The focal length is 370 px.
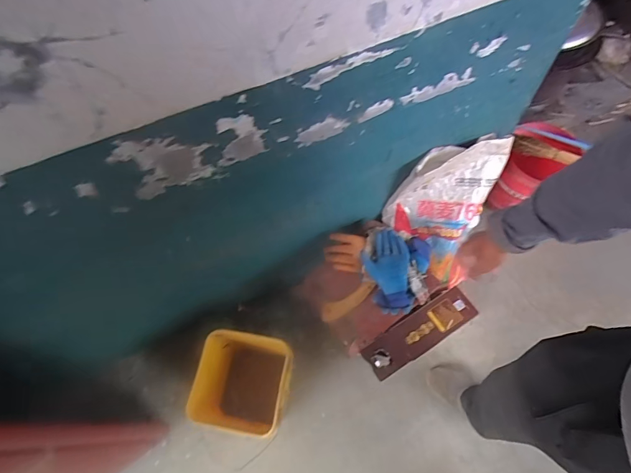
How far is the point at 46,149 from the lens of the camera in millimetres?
525

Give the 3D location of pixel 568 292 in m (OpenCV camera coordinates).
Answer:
(0.902, 0.201, 1.322)

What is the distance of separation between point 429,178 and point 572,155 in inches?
20.01

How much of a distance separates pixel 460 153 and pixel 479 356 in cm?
72.2

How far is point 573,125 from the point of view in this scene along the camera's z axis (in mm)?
1544

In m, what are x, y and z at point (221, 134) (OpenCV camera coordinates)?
(-0.160, -0.174, 0.635)

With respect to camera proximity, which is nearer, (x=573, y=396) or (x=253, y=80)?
(x=573, y=396)

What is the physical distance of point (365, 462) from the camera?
109.4cm

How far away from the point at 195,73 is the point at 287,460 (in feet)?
3.40

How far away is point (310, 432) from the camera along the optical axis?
111.5 cm

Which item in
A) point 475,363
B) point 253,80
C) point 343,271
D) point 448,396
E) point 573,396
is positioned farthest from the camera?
point 475,363

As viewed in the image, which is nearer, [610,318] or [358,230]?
[358,230]

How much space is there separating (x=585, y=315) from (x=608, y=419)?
1.15 m

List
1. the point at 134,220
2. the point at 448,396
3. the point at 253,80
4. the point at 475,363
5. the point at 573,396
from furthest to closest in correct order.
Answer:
the point at 475,363 → the point at 448,396 → the point at 134,220 → the point at 253,80 → the point at 573,396

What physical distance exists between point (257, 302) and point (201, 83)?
2.732ft

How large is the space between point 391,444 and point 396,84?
3.308 feet

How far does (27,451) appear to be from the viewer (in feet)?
2.03

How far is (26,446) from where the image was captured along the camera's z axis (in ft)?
2.01

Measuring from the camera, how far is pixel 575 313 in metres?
1.31

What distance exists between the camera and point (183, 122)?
23.01 inches

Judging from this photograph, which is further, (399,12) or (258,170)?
(258,170)

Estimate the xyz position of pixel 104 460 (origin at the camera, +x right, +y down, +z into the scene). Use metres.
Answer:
(-0.510, 0.542, 0.898)

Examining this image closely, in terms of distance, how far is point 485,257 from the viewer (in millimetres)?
620
